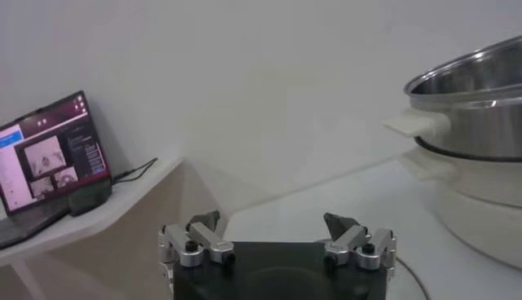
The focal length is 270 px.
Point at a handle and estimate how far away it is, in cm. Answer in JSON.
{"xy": [418, 122], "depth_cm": 31.5}
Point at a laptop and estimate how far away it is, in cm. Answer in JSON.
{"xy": [53, 161], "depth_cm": 72.3}
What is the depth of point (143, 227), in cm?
80.6
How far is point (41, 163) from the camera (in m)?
0.731
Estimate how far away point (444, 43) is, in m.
0.608
